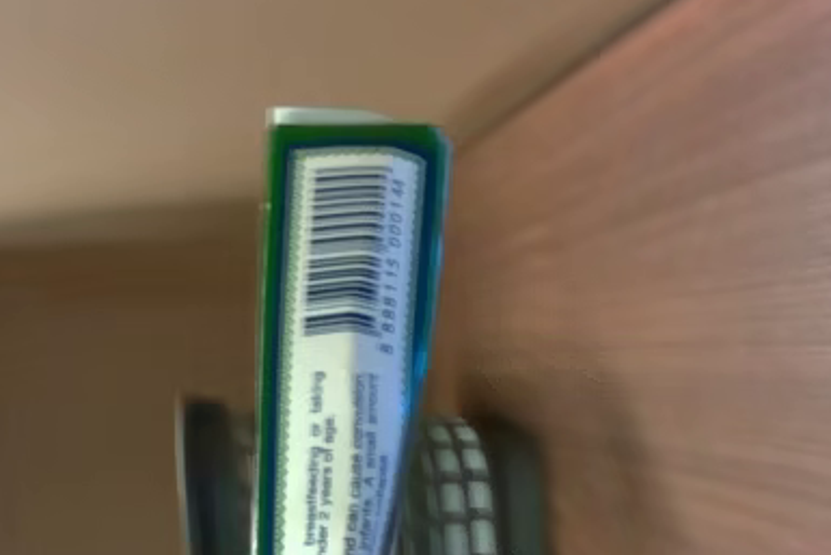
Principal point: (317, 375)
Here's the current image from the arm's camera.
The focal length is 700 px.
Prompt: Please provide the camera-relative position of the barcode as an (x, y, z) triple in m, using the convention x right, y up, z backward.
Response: (0.004, 0.021, -0.077)

